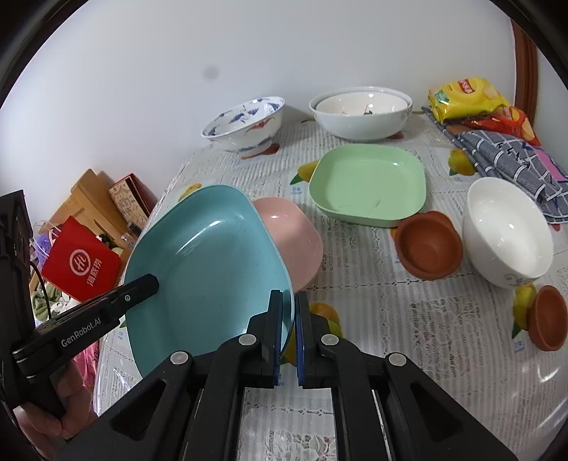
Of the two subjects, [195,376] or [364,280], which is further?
[364,280]

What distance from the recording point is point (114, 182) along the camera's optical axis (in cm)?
63.3

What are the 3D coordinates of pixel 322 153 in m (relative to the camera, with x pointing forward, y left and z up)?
(0.347, -0.058, 0.150)

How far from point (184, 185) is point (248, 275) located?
0.372m

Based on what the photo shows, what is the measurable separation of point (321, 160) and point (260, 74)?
0.984 feet

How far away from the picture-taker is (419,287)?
0.588ft

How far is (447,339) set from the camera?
0.461 feet

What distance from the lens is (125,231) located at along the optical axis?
0.711m

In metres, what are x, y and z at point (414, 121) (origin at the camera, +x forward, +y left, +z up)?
(0.357, -0.268, 0.257)

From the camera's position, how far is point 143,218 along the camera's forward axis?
682mm

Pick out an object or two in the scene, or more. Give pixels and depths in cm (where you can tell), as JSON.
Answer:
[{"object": "checked cloth", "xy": [511, 163]}, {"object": "white bowl", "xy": [508, 234]}, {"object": "blue-patterned bowl", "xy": [245, 124]}, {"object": "green plate", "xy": [369, 184], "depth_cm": 27.4}, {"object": "pink plate", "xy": [295, 234], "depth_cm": 23.8}]

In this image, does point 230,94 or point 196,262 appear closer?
point 196,262

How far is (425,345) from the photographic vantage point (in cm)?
14.6

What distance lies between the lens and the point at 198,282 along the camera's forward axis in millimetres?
153

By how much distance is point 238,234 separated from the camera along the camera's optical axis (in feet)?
0.507

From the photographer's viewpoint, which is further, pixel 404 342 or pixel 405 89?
pixel 405 89

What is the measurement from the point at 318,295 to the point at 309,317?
12.0 cm

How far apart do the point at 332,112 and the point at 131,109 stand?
55.9 centimetres
